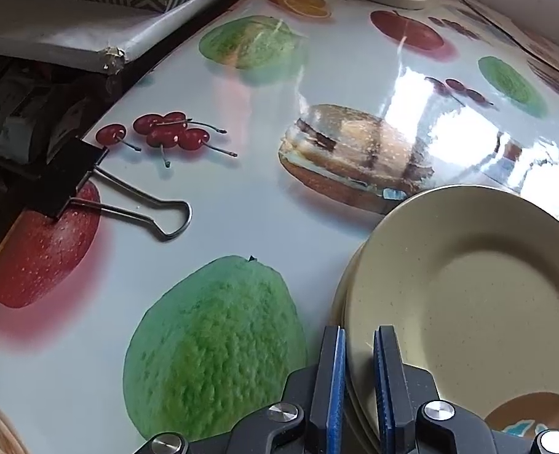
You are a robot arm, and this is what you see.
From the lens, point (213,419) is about 13 centimetres away.
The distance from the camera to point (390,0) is 37 centimetres.
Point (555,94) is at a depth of 34 centimetres.
